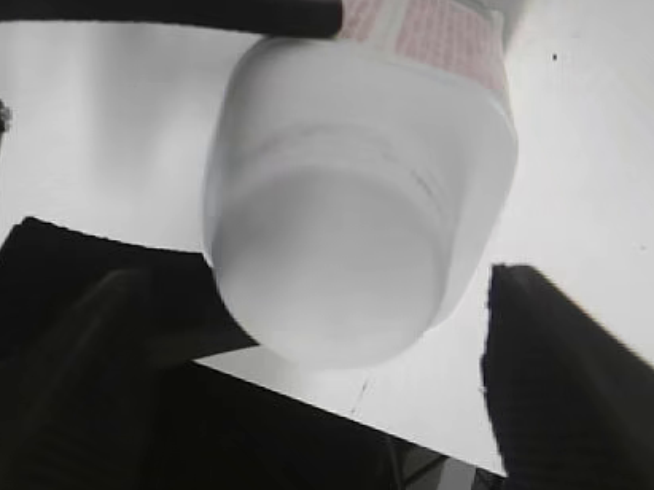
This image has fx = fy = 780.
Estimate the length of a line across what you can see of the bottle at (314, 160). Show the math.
True span ≈ 5.6 cm
Edges: (215, 133), (498, 212)
Span in pixels = sqrt((498 - 215)^2 + (212 - 133)^2) = 294 px
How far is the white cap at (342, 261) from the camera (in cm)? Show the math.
True span ≈ 3.6 cm
Edges: (229, 310), (428, 225)
Span in pixels = sqrt((428 - 229)^2 + (310 - 225)^2) = 216 px
Distance = focal length * true span / span in pixels = 780 * 3.6 / 216 = 13.0 cm
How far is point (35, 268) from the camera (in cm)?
17.1
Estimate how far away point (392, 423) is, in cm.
29.6
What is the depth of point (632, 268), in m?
0.249
